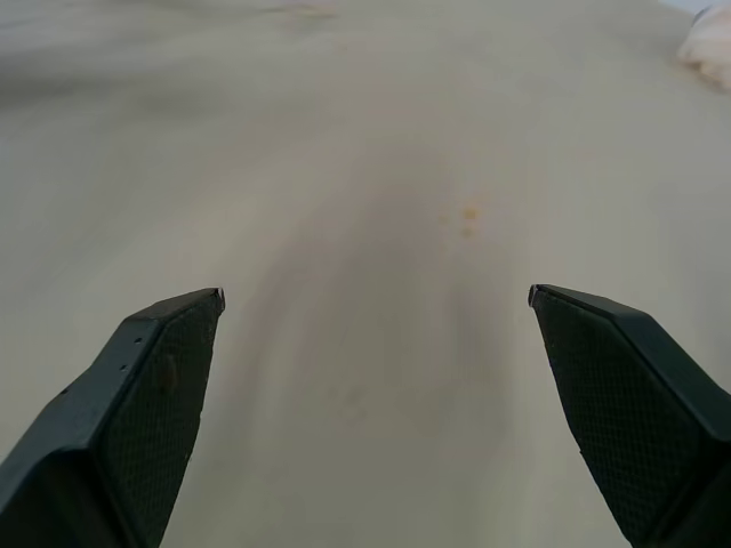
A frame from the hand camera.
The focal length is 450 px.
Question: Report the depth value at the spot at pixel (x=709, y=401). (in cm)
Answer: 5.8

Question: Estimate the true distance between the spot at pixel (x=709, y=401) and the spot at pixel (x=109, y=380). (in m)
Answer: 0.080

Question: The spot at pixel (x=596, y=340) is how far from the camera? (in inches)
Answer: 3.0

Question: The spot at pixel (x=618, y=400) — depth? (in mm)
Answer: 70

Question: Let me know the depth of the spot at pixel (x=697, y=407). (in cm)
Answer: 5.7

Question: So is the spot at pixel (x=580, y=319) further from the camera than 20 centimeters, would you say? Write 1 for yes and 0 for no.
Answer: 0

